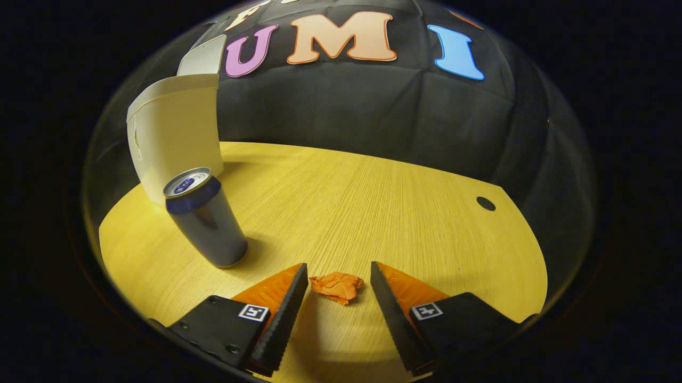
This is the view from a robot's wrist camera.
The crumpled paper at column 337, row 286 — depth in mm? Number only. 139
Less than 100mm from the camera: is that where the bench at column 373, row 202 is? No.
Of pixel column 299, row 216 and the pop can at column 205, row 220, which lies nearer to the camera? pop can at column 205, row 220
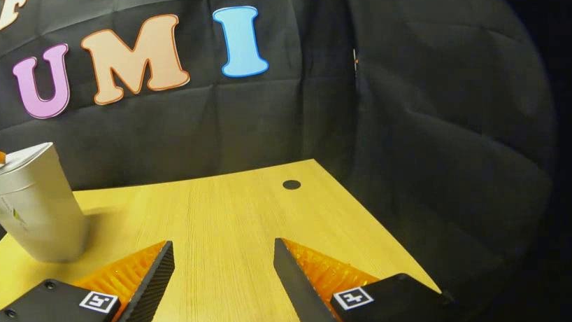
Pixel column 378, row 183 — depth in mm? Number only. 902
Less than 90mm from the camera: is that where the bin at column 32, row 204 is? No.
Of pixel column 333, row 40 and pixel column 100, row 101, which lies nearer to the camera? pixel column 100, row 101
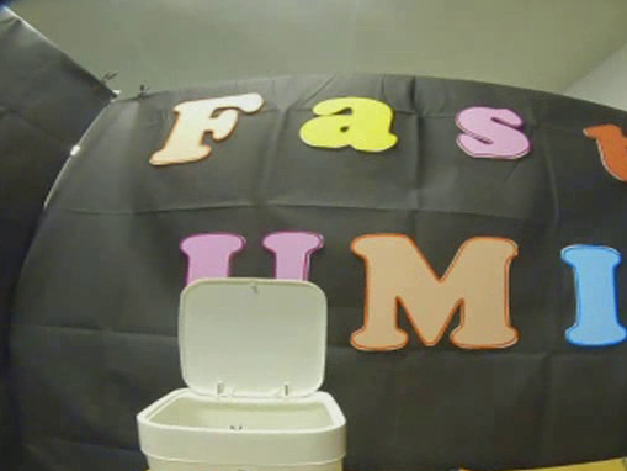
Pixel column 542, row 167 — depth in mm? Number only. 816
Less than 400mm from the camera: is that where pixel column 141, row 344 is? No.
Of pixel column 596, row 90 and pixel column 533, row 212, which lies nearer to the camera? pixel column 533, row 212
